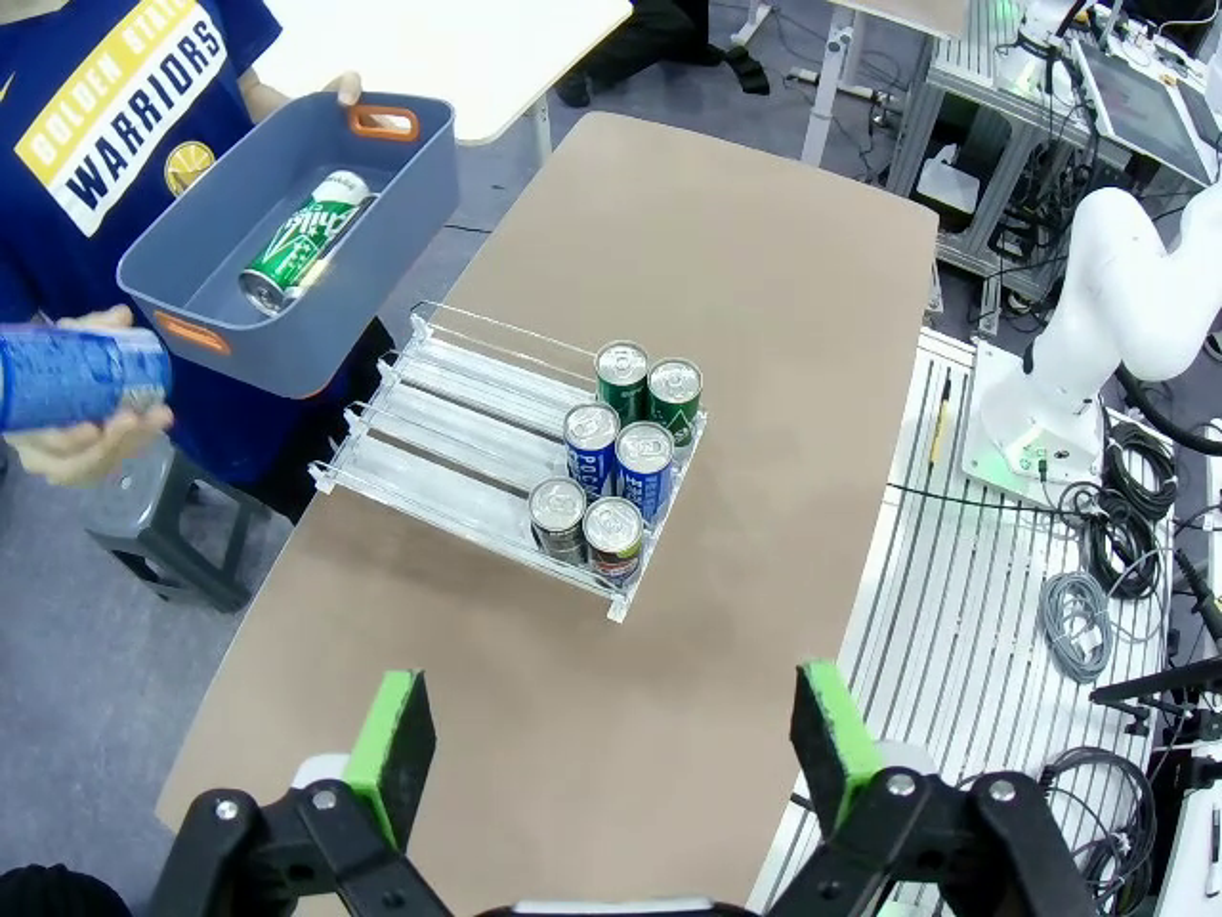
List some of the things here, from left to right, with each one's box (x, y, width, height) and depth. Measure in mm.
1. gray plastic stool: [86, 437, 183, 174], 1236 mm
2. green soda can: [239, 170, 131, 147], 494 mm
3. white wire rack: [311, 302, 395, 321], 773 mm
4. silver soda can: [529, 478, 57, 86], 597 mm
5. green soda can: [596, 340, 51, 86], 638 mm
6. green soda can: [647, 359, 56, 90], 631 mm

